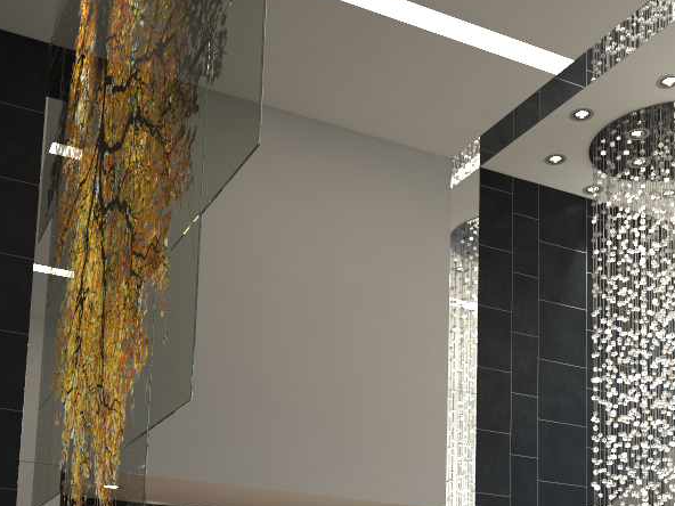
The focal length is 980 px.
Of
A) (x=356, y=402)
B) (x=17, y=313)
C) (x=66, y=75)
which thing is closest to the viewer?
(x=66, y=75)

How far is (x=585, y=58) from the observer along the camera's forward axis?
26.1 ft

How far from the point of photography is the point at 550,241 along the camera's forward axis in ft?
31.3

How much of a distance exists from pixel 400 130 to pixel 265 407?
2.71m

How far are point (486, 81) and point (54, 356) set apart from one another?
14.6ft

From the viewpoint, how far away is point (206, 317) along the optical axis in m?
7.70

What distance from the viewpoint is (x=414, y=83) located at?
8293 mm

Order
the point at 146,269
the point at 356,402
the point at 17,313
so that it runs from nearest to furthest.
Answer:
the point at 146,269
the point at 17,313
the point at 356,402

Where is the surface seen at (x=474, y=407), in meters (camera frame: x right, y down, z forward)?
(1.20, 1.31, 8.55)

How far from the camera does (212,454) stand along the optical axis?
24.0 ft

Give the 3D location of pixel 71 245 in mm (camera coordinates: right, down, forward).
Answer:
(-1317, -35, 5025)

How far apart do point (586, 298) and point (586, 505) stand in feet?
6.44

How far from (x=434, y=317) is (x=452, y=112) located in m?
1.63

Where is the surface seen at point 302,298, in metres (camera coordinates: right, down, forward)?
(-0.28, 0.36, 8.14)

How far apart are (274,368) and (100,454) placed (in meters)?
4.06

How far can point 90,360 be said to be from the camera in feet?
13.8

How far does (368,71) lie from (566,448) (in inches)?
143

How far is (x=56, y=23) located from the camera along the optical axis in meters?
6.56

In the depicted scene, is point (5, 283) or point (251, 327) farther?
point (251, 327)

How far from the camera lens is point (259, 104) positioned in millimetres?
2732

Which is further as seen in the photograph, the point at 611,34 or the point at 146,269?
the point at 611,34

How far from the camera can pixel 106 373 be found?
3.88 metres

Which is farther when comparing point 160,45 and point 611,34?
point 611,34
